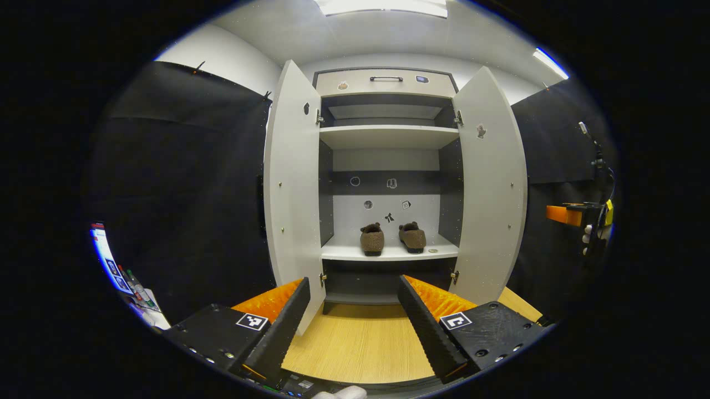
Depth check: which is nearer the camera, point x=324, y=133 or point x=351, y=296?
point x=324, y=133
Find a tall white-and-dark-grey shoe cabinet. Give the pixel, then the depth in m.
x=388, y=83, 0.504 m
Estimate the camera's range to point x=275, y=124. [m] Just the number.
0.309
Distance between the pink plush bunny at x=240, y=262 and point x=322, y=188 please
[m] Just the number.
no pink plush bunny in this image
